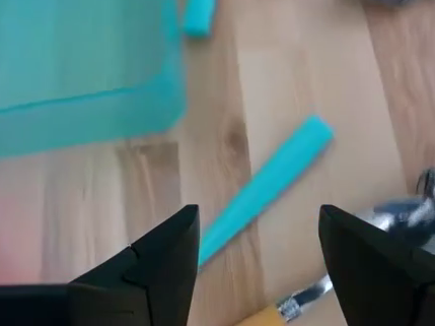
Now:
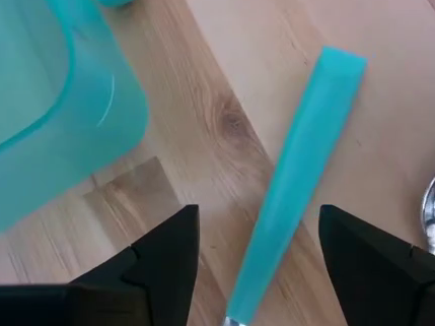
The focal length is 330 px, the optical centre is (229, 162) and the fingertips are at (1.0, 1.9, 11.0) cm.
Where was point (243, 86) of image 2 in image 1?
[253, 119]
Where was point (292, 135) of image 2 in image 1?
[271, 160]
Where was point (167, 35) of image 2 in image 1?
[217, 67]
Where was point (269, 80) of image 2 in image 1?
[270, 121]
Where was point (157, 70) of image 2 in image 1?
[201, 87]
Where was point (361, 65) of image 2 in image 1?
[329, 134]
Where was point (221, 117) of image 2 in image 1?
[230, 133]
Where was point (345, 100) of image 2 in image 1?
[312, 150]
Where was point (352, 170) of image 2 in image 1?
[301, 197]
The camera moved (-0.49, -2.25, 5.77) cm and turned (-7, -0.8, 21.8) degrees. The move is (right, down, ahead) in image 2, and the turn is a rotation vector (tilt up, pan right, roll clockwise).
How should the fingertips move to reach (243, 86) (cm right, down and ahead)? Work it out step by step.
Match in image 1: (253, 119)
Lens distortion: small
Without the rotation = (253, 119) rotated by (7, 0.8, -21.8) degrees = (232, 71)
Shift in y = 71 - 86 = -15 px
Pixels from centre = 71 - 162 = -91 px
Depth = (focal length * move down - pixels from centre * move ahead) / shift = (330 * (-2.25) - (-91) * 5.77) / (-15) = (-742.5 - (-525.07)) / (-15) = -217.43 / (-15) = 14.5 cm
Right of the camera = (x - centre x) * depth / focal length = (243 - 229) * 14.5 / 330 = 0.6 cm
Down from the camera = (y - centre y) * depth / focal length = (86 - 162) * 14.5 / 330 = -3.3 cm
Offset = (right, down, depth) - fingertips = (0.6, -3.3, 14.5) - (1.0, 1.9, 11.0) = (-0.4, -5.2, 3.5) cm
Between the fingers? no
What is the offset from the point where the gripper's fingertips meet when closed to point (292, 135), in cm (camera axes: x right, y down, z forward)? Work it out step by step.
Match in image 1: (271, 160)
Lens distortion: small
Without the rotation = (271, 160) rotated by (7, 0.8, -21.8) degrees = (265, 104)
Shift in y = 104 - 135 = -31 px
Pixels from centre = 104 - 162 = -58 px
Depth = (focal length * move down - pixels from centre * move ahead) / shift = (330 * (-2.25) - (-58) * 5.77) / (-31) = (-742.5 - (-334.66)) / (-31) = -407.84 / (-31) = 13.2 cm
Right of the camera = (x - centre x) * depth / focal length = (292 - 229) * 13.2 / 330 = 2.5 cm
Down from the camera = (y - centre y) * depth / focal length = (135 - 162) * 13.2 / 330 = -1.1 cm
Offset = (right, down, depth) - fingertips = (2.5, -1.1, 13.2) - (1.0, 1.9, 11.0) = (1.5, -3.0, 2.2) cm
Between the fingers? no
